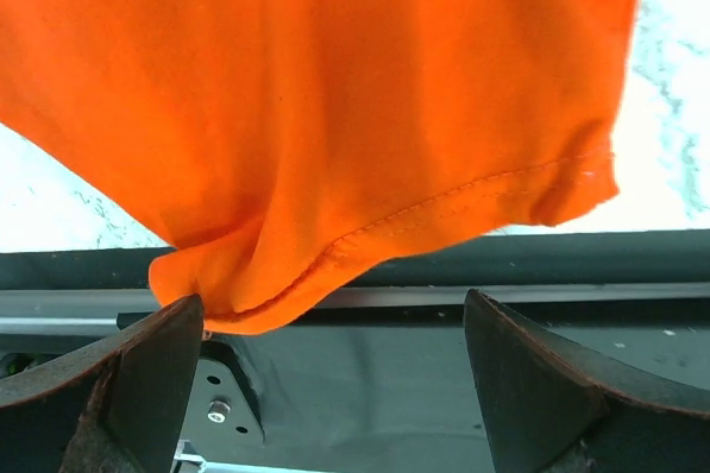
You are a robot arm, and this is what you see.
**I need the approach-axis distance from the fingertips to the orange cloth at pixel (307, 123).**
0.021 meters

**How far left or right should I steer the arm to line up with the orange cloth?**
Left 0.006 meters

